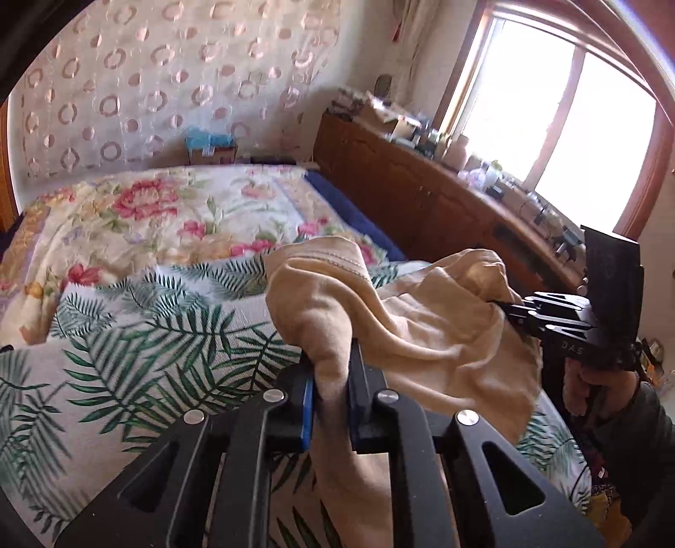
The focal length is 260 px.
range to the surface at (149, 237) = 59.5 cm
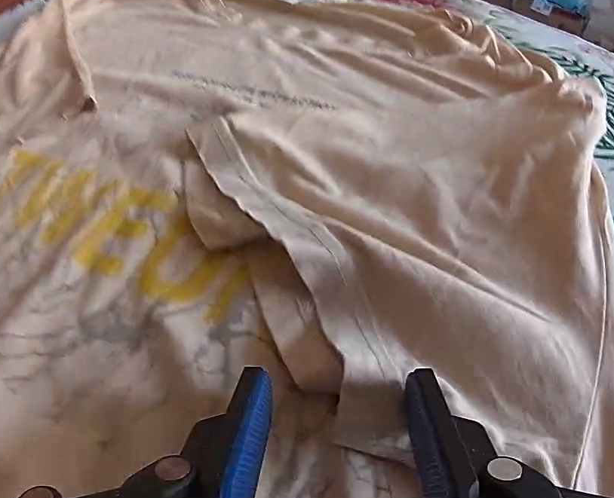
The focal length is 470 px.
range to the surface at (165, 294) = 16.7 cm
